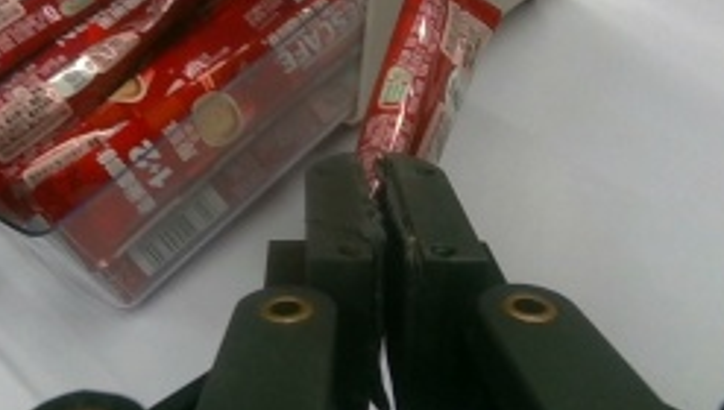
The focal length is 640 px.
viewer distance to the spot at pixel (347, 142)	25.3 cm
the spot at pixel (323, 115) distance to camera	21.5 cm
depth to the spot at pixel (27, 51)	20.4 cm
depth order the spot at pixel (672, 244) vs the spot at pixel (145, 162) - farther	the spot at pixel (672, 244)
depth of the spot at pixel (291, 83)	18.9 cm
